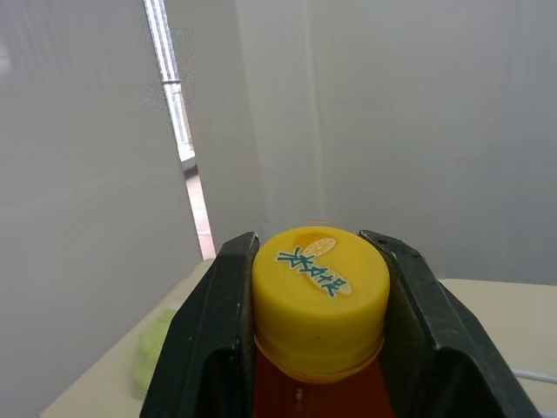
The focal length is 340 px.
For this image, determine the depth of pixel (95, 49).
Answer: ~60.5 centimetres.
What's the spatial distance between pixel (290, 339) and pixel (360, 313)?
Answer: ~1.5 centimetres.
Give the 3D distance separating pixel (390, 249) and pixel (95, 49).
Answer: ~70.4 centimetres.
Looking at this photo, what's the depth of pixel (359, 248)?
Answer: ~8.1 centimetres.
